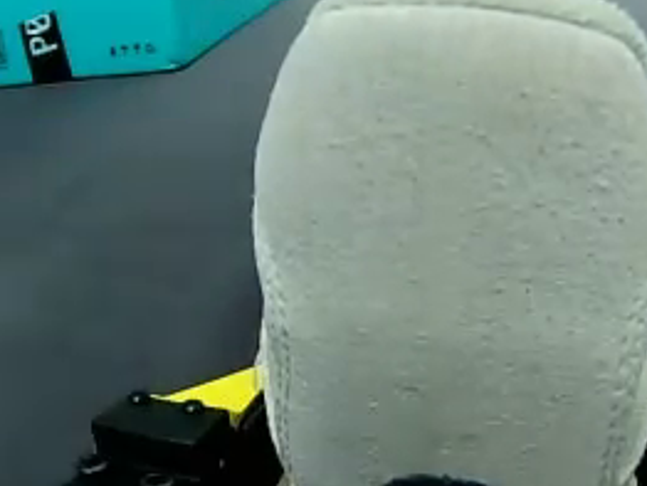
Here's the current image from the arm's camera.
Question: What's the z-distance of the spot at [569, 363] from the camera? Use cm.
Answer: Approximately 6.0 cm

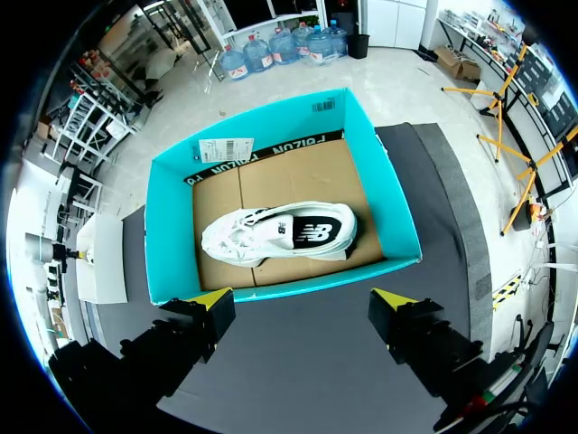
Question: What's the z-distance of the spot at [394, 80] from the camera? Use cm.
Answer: Approximately 135.7 cm

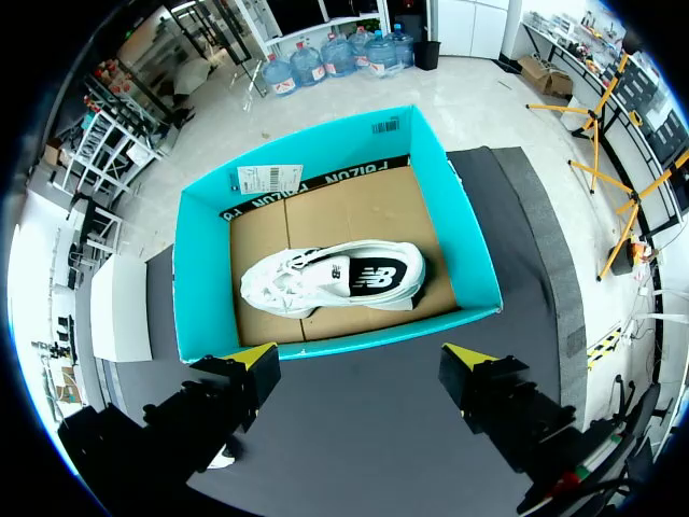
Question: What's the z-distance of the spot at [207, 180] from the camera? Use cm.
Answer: Approximately 29.2 cm

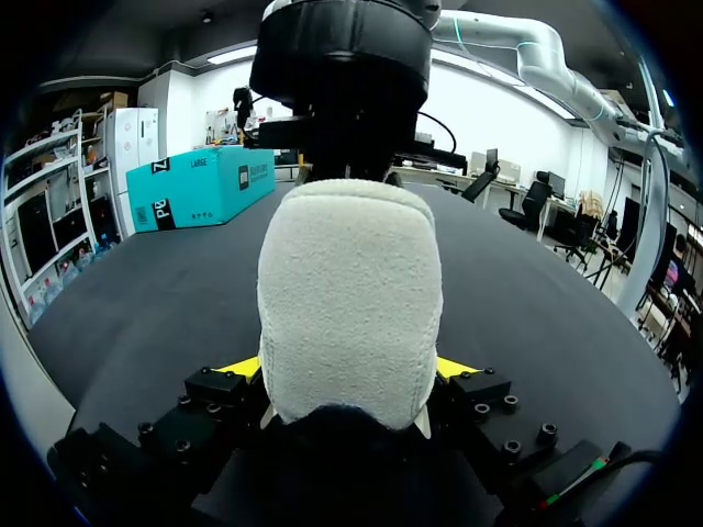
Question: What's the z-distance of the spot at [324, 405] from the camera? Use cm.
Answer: Approximately 6.5 cm

